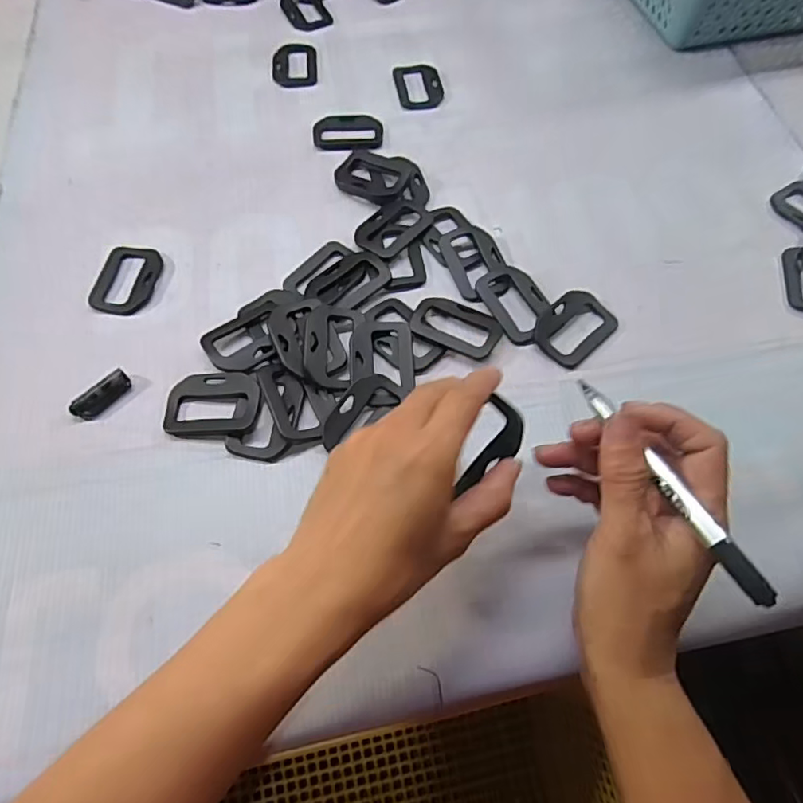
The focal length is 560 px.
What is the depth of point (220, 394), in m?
0.36
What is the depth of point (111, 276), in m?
0.41
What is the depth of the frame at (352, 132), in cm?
49.4
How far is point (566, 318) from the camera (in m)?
0.39
